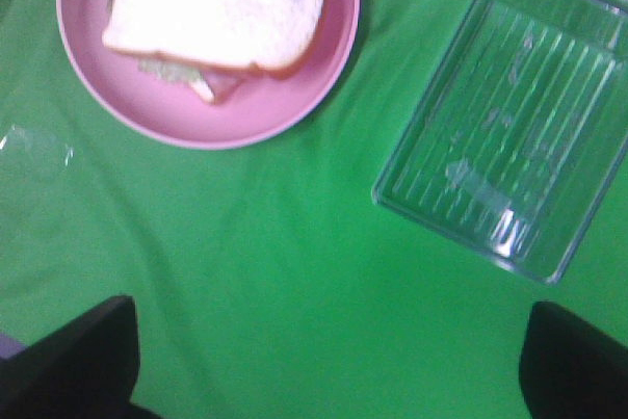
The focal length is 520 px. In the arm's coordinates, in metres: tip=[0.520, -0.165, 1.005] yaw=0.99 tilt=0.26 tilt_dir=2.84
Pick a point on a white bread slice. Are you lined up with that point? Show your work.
White bread slice: at (206, 19)
Where the gripper would land: (350, 203)
Offset right in the picture: about -0.096 m
Offset up in the picture: about 0.124 m
Picture right, in the arm's axes = (cos(yaw), sin(yaw)) = (cos(0.99), sin(0.99)) = (0.549, 0.836)
Picture up, in the arm's axes = (-sin(yaw), cos(yaw)) = (-0.836, 0.549)
Move = offset right * picture right + offset up * picture up = -0.096 * (0.549, 0.836) + 0.124 * (-0.836, 0.549) = (-0.156, -0.012) m
New position = tip + move = (0.520, -0.165) + (-0.156, -0.012) = (0.364, -0.177) m
Length of the move = sqrt((-0.156)^2 + (-0.012)^2) = 0.156 m
Lined up (within 0.02 m)? 0.156 >= 0.02, so no
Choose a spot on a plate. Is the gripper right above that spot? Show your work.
Plate: at (264, 106)
Where the gripper would land: (350, 203)
Offset right in the picture: about -0.064 m
Offset up in the picture: about 0.070 m
Picture right, in the arm's axes = (cos(yaw), sin(yaw)) = (cos(0.99), sin(0.99)) = (0.549, 0.836)
Picture up, in the arm's axes = (-sin(yaw), cos(yaw)) = (-0.836, 0.549)
Move = offset right * picture right + offset up * picture up = -0.064 * (0.549, 0.836) + 0.070 * (-0.836, 0.549) = (-0.094, -0.015) m
New position = tip + move = (0.520, -0.165) + (-0.094, -0.015) = (0.426, -0.180) m
Length of the move = sqrt((-0.094)^2 + (-0.015)^2) = 0.095 m
Lined up (within 0.02 m)? 0.095 >= 0.02, so no
